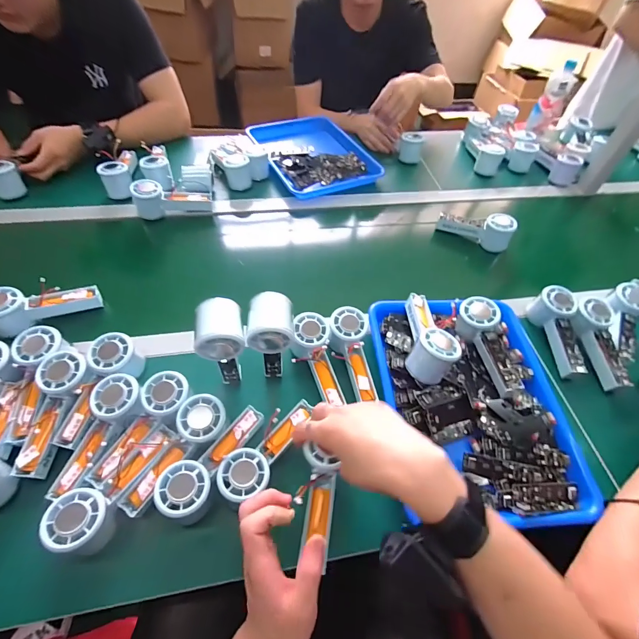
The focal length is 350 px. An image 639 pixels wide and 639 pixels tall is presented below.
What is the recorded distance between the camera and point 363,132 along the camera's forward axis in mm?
941

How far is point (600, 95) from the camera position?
1.12m

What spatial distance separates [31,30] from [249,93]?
189.9cm

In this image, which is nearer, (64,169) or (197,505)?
(197,505)

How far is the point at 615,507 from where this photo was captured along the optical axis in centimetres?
41.9

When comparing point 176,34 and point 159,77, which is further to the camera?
point 176,34

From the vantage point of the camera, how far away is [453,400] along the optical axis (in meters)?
0.49

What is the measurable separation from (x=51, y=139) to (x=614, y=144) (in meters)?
1.27

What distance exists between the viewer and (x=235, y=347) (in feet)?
1.36

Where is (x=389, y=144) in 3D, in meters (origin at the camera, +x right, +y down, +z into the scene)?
(0.189, -0.471, 0.937)

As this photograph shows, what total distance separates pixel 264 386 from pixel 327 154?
0.66 meters

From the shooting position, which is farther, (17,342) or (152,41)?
(152,41)

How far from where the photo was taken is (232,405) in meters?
0.49

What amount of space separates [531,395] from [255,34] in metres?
2.62

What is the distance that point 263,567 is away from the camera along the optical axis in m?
0.30

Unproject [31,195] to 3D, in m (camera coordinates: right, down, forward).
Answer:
(-0.650, -0.279, 0.785)

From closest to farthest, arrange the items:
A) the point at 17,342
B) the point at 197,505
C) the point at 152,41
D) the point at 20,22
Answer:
the point at 197,505 < the point at 17,342 < the point at 20,22 < the point at 152,41

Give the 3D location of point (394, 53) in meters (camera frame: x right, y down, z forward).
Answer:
(0.227, -0.804, 1.048)

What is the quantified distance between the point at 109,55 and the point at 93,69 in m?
0.05

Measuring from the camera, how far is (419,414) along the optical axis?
0.48 metres

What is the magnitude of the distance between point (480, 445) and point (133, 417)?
1.506ft

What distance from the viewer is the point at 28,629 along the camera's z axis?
0.72 metres

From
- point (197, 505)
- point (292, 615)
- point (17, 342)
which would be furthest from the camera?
point (17, 342)
